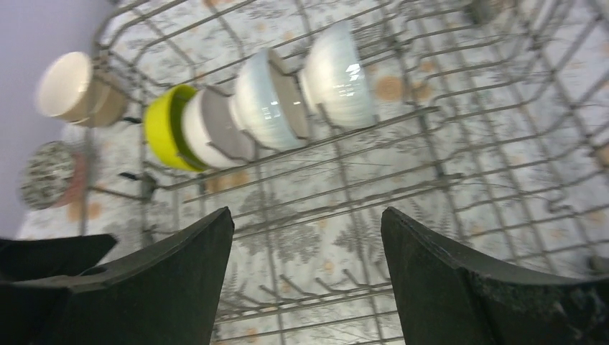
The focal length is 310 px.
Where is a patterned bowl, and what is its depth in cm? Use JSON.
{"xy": [52, 185], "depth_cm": 52.1}
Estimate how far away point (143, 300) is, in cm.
7.1
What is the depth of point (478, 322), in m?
0.064
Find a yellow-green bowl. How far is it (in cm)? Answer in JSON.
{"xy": [166, 139], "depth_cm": 34.9}
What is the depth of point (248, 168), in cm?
46.2
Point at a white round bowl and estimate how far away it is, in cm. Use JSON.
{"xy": [220, 145], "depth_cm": 37.2}
